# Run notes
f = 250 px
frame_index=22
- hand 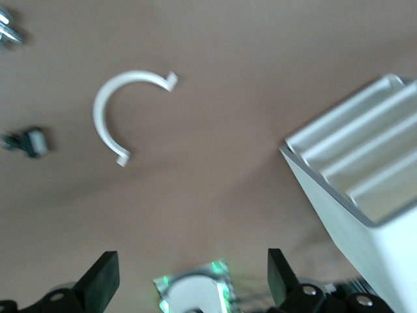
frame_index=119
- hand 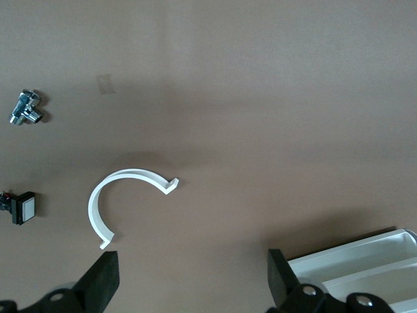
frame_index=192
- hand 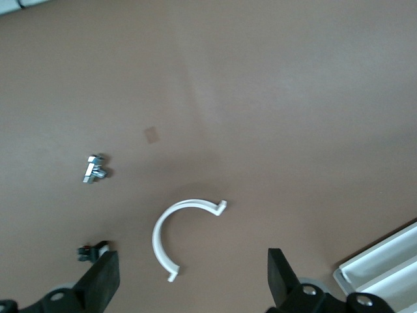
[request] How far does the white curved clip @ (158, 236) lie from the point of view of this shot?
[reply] 19.9 inches
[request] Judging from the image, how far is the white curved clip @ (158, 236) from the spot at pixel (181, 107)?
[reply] 10.1 inches
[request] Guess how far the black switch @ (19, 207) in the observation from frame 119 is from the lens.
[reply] 16.7 inches
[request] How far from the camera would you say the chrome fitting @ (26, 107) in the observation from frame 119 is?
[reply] 15.2 inches
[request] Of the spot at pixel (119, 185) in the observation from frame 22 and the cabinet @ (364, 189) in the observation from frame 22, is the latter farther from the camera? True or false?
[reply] false
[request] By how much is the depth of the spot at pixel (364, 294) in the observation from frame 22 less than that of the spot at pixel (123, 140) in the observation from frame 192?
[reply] 15.5 inches
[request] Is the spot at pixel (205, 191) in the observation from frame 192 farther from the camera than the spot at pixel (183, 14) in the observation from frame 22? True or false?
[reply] true
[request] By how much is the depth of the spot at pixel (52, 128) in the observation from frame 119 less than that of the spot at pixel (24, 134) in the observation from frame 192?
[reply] 3.4 inches
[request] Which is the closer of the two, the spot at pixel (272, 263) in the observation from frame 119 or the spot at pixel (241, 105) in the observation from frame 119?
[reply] the spot at pixel (272, 263) in the observation from frame 119
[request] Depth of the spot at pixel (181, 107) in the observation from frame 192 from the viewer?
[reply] 18.8 inches
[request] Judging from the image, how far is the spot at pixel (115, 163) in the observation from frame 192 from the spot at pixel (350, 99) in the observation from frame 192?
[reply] 18.2 inches
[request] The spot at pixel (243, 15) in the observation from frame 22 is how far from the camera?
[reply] 17.1 inches
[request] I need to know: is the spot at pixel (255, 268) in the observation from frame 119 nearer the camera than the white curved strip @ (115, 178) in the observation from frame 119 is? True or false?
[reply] false
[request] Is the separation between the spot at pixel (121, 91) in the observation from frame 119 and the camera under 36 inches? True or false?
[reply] true
